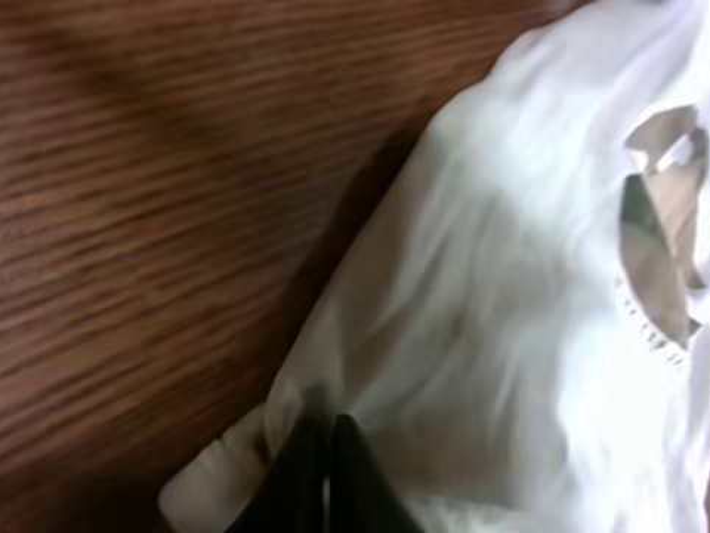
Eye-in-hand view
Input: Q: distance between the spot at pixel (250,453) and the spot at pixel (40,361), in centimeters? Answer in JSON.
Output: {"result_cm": 4.3}
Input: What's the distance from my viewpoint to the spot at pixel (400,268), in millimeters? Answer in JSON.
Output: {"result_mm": 110}
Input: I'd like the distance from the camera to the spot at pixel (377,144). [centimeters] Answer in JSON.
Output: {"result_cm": 11.1}
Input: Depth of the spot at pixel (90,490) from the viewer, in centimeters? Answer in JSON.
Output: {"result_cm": 8.1}
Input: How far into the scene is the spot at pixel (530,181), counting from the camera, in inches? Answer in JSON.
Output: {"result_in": 5.3}
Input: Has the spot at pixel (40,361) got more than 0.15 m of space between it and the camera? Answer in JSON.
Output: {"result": false}
